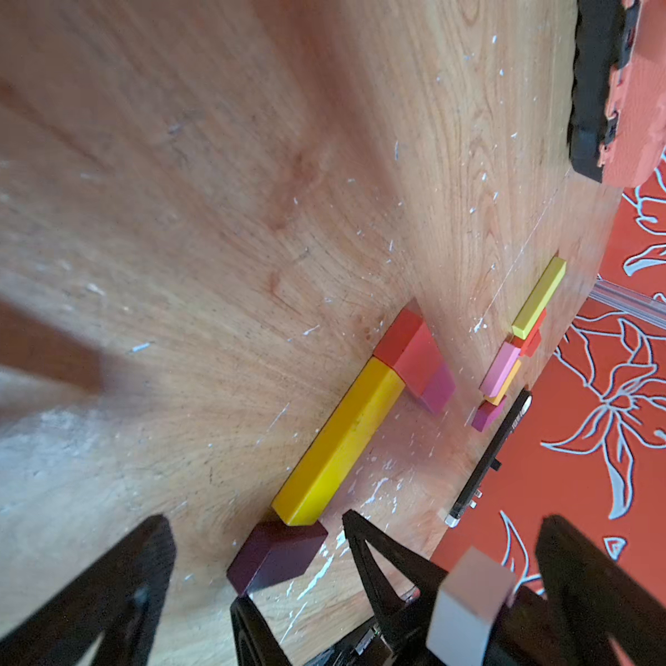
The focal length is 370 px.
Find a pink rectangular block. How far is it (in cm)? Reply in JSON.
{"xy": [508, 354], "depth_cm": 41.3}
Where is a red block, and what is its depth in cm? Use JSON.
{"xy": [408, 350], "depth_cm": 20.0}
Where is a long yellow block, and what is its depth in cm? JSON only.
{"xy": [308, 491], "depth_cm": 18.9}
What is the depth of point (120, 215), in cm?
8.5
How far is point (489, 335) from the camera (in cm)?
35.7
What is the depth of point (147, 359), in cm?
10.5
